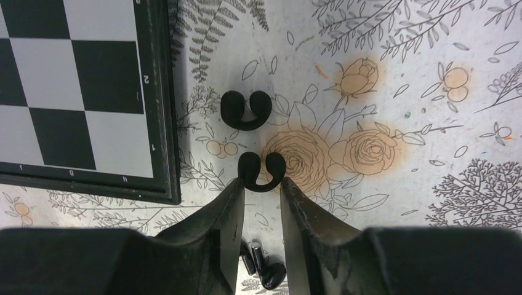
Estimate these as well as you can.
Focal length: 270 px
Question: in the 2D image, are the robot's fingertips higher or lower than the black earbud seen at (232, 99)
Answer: lower

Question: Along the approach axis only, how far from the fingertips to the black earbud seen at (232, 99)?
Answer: 2.5 centimetres

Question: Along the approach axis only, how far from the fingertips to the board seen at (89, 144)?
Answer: 1.6 centimetres

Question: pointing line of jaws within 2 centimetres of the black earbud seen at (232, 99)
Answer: no

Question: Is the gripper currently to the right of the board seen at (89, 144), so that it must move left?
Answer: yes

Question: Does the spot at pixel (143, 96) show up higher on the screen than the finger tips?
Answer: yes

